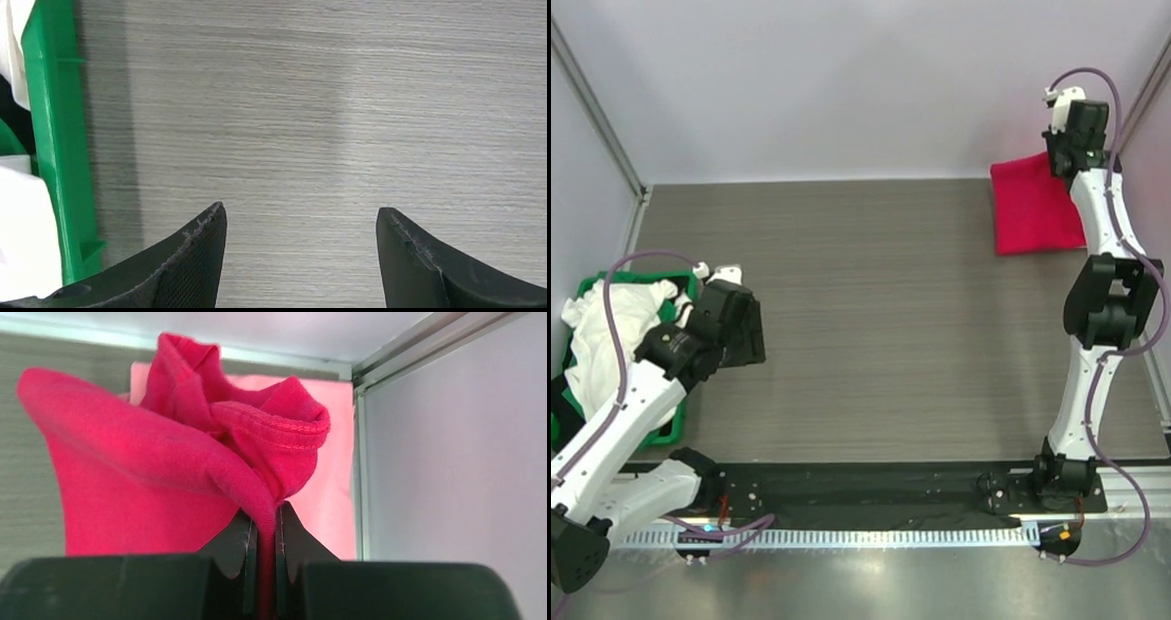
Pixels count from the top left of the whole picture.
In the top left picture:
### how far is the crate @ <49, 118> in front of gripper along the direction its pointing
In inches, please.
3.0 inches

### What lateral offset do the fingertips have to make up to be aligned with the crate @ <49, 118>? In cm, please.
13.5 centimetres to the left

